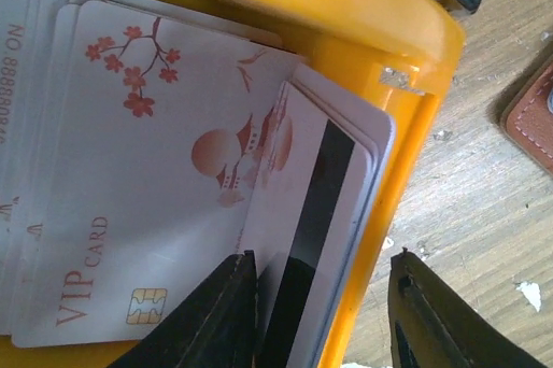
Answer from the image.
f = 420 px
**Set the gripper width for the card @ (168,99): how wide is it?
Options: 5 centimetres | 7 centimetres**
5 centimetres

